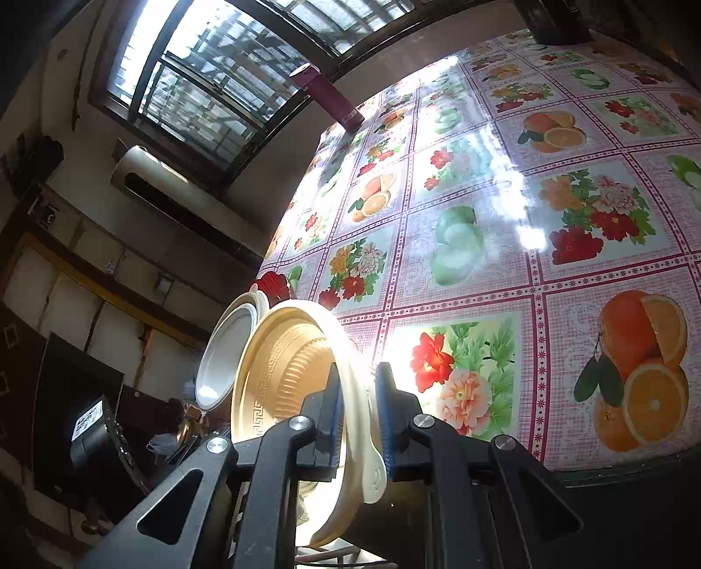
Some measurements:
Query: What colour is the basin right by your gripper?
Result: Cream or pale yellow
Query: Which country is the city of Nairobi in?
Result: Kenya
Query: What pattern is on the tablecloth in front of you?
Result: It has a grid of squares decorated with flowers and fruit.
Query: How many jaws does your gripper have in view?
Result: Two
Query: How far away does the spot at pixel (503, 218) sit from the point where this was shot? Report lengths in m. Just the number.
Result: 0.186
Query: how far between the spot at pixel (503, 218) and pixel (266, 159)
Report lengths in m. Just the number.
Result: 1.780
